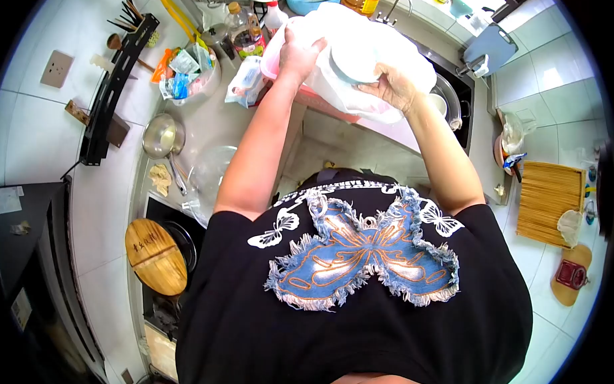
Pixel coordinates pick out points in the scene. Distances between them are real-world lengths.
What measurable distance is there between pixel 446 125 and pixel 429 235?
0.230m

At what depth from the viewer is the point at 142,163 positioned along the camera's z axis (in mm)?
644

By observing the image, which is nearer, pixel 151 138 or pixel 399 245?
pixel 399 245

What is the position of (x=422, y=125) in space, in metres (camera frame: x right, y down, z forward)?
(0.207, -0.117, 0.312)

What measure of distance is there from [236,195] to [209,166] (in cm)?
38.3

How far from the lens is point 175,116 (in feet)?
2.127

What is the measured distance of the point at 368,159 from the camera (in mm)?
1427

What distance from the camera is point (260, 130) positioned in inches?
11.65

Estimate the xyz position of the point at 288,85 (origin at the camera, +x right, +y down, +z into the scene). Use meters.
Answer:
(-0.027, -0.167, 0.290)

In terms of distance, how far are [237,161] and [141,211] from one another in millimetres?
747

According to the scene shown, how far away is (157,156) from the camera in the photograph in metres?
0.575

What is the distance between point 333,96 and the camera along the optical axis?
0.350m

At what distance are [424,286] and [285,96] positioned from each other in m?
0.307

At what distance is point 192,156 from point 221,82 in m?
0.297

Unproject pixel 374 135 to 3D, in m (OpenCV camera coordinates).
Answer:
(0.506, -0.420, 1.440)

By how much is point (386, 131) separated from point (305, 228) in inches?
23.65

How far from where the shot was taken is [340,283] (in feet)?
0.539

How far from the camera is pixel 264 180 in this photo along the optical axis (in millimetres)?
324

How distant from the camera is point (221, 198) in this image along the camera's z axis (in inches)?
12.12
